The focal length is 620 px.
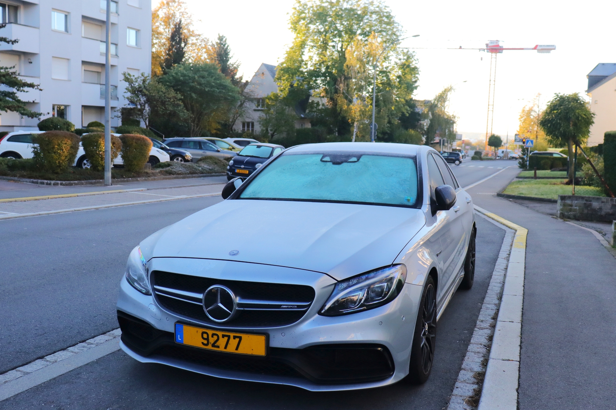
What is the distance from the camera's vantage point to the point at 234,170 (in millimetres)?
21504

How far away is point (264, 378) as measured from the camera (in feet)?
10.7

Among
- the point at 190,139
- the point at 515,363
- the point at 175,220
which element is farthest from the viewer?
the point at 190,139

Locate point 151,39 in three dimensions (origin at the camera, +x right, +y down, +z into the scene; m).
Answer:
(-13.06, -13.82, 51.48)

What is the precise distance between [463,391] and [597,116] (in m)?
75.1

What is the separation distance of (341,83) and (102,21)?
65.3 feet

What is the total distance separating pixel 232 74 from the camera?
63.9 metres

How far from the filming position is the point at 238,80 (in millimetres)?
58555

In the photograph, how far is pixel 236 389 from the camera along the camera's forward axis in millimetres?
3718

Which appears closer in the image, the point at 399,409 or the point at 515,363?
the point at 399,409

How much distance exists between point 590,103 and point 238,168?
6351cm

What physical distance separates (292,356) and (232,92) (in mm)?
44714

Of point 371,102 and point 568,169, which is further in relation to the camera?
point 371,102

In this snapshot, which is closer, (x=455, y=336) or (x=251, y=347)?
(x=251, y=347)

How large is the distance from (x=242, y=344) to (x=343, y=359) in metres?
0.54

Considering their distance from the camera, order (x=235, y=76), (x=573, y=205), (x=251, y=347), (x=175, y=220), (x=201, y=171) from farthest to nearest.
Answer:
(x=235, y=76)
(x=201, y=171)
(x=573, y=205)
(x=175, y=220)
(x=251, y=347)

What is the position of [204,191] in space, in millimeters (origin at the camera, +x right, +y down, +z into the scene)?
(-3336, -437, 19862)

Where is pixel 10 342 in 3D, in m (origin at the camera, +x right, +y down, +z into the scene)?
(-2.17, 1.01, 4.45)

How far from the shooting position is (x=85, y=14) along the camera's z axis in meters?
41.5

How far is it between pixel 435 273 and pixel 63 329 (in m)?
2.90

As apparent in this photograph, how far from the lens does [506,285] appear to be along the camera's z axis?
689 cm

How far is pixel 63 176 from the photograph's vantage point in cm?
1932

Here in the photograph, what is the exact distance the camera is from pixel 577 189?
24070 millimetres
